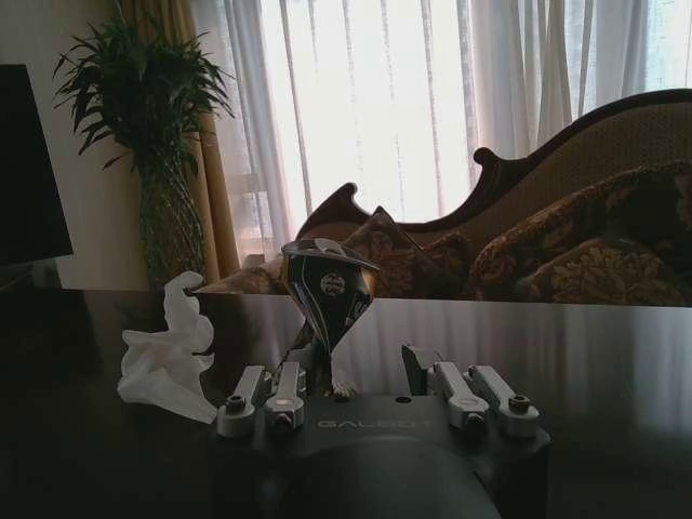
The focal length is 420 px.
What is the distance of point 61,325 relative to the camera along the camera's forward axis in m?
0.492

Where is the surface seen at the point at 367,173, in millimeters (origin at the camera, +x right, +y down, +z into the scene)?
(139, -492, 2325)

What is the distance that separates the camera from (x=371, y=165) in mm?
2306

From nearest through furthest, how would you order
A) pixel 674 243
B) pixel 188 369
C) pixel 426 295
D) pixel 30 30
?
pixel 188 369, pixel 674 243, pixel 426 295, pixel 30 30

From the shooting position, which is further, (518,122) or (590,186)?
(518,122)

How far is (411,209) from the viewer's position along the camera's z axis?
226.8 centimetres

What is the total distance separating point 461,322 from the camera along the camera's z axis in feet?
1.203

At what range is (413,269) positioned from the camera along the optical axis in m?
1.336

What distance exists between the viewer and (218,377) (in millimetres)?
318

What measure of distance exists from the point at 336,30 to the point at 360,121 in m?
0.482

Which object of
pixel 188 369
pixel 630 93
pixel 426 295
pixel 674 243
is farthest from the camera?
pixel 630 93

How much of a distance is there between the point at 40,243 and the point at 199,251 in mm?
797

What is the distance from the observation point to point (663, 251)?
1.062m

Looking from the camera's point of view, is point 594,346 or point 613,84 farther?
point 613,84

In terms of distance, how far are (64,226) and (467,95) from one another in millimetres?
2118

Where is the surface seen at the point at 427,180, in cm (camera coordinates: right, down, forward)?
(44.7, -43.2, 219.9)

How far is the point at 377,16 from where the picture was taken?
6.917ft

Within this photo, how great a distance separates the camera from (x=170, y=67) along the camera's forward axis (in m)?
1.816

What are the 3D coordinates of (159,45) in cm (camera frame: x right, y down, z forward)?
(-79.5, -94.9, 182.8)

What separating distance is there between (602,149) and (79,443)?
1501 mm

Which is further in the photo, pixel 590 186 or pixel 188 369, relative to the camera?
pixel 590 186

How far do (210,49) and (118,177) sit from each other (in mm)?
988

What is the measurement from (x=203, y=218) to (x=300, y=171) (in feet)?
2.221
